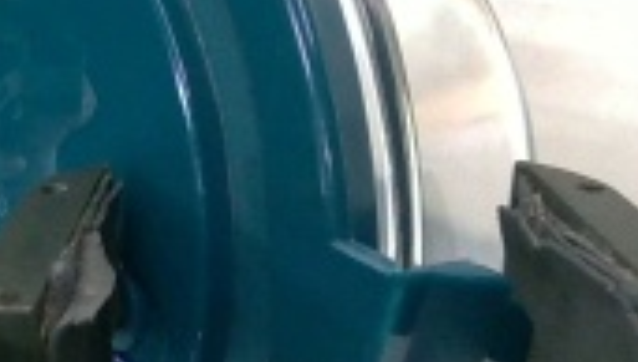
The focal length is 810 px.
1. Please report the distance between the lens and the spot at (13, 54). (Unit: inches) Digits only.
6
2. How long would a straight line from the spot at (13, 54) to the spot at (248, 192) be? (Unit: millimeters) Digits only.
74
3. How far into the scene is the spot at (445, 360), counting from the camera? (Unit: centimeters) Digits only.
8
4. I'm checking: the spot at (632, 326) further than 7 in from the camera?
no
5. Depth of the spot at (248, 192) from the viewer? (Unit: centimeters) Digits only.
9
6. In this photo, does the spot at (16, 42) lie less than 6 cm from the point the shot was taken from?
no
